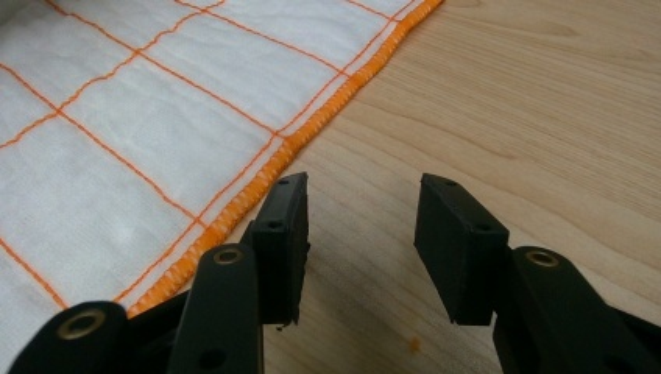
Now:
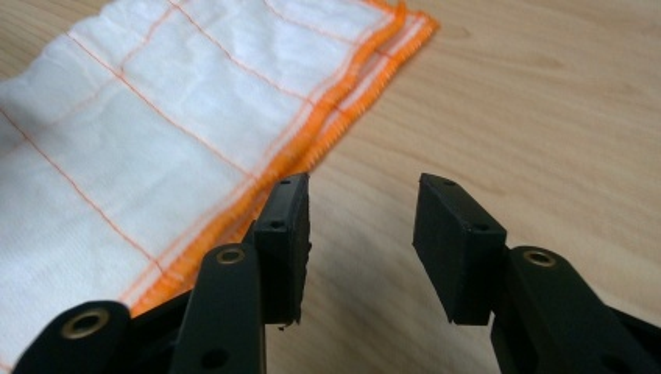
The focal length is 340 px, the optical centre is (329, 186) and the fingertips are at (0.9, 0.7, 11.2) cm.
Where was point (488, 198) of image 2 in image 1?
[498, 161]
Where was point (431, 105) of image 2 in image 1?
[439, 71]
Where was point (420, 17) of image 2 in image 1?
out of view
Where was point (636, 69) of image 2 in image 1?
[655, 36]
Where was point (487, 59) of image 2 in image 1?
[498, 28]
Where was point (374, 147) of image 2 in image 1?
[382, 112]
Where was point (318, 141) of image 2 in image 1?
[326, 105]
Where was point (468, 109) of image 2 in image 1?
[478, 76]
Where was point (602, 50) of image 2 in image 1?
[619, 18]
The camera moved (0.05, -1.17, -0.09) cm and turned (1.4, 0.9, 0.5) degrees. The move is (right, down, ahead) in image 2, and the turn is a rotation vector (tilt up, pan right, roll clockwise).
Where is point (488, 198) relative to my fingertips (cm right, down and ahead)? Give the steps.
In image 1: (498, 161)
Lens distortion: small
Without the rotation = (498, 161) rotated by (-1.4, -0.9, -0.5) degrees = (491, 168)
Disparity in y = 168 - 198 = -30 px
Pixels from centre = 168 - 186 = -18 px
Depth = (focal length · move down - pixels from centre · move ahead) / disparity = (340 · (-1.17) - (-18) · (-0.09)) / (-30) = (-397.8 - 1.62) / (-30) = -399.42 / (-30) = 13.3 cm
Right of the camera = (x - centre x) · depth / focal length = (488 - 329) · 13.3 / 340 = 6.2 cm
Down from the camera = (y - centre y) · depth / focal length = (198 - 186) · 13.3 / 340 = 0.5 cm
From the fingertips = (right, down, depth) - fingertips = (6.2, 0.5, 13.3) - (0.9, 0.7, 11.2) = (5.3, -0.2, 2.1) cm
Between the fingers? no
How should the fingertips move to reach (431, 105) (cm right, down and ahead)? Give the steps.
In image 1: (439, 71)
Lens distortion: small
Without the rotation = (439, 71) rotated by (-1.4, -0.9, -0.5) degrees = (431, 80)
Disparity in y = 80 - 105 = -25 px
Pixels from centre = 80 - 186 = -106 px
Depth = (focal length · move down - pixels from centre · move ahead) / disparity = (340 · (-1.17) - (-106) · (-0.09)) / (-25) = (-397.8 - 9.54) / (-25) = -407.34 / (-25) = 16.3 cm
Right of the camera = (x - centre x) · depth / focal length = (431 - 329) · 16.3 / 340 = 4.9 cm
Down from the camera = (y - centre y) · depth / focal length = (105 - 186) · 16.3 / 340 = -3.9 cm
From the fingertips = (right, down, depth) - fingertips = (4.9, -3.9, 16.3) - (0.9, 0.7, 11.2) = (4.0, -4.6, 5.1) cm
Between the fingers? no
